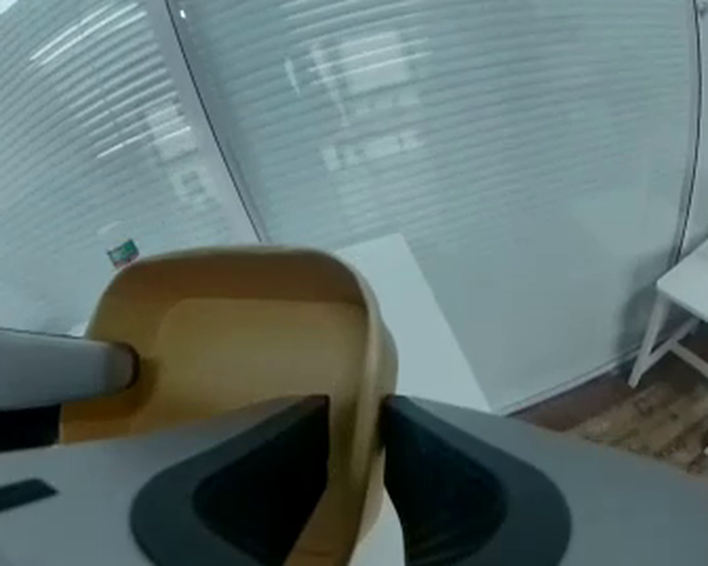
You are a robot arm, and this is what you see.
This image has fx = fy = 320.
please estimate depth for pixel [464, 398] 11.2 inches.
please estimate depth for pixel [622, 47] 15.6 inches.
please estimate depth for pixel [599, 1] 13.8 inches.
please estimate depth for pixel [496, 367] 32.7 inches.
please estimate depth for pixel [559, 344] 31.9 inches.
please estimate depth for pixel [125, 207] 20.8 inches.
